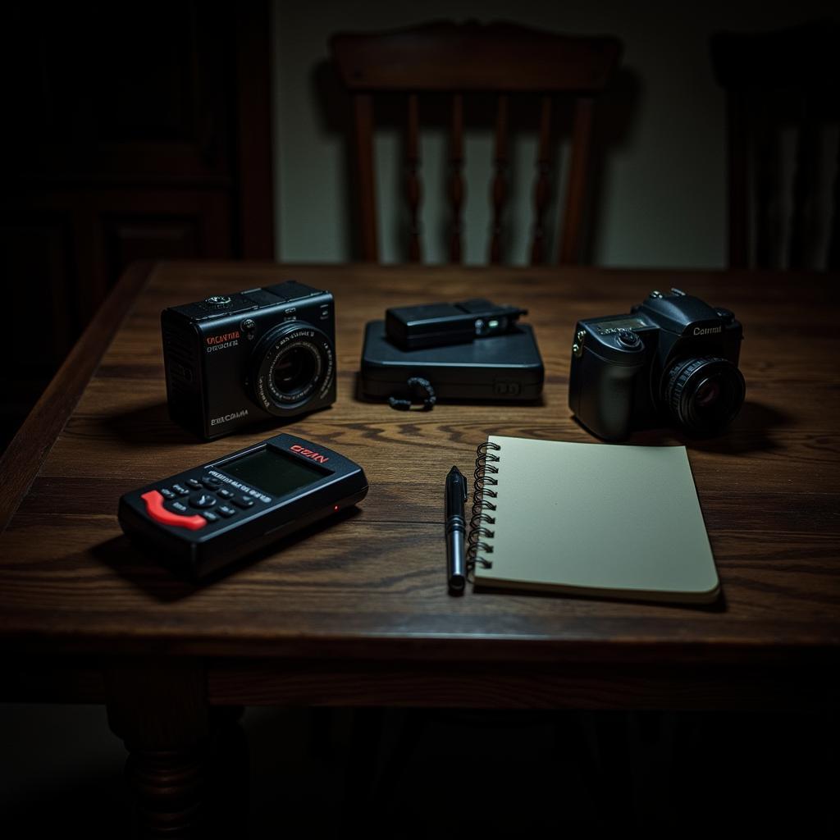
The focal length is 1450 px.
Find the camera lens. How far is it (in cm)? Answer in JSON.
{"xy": [292, 367], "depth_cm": 105.3}
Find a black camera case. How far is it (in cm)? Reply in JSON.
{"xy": [454, 368], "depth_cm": 108.1}
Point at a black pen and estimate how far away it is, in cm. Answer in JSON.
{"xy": [455, 529], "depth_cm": 88.7}
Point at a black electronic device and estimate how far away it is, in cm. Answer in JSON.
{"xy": [239, 503], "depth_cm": 87.6}
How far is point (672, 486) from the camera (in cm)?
95.3
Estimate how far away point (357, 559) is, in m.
0.88
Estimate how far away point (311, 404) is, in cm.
105.6
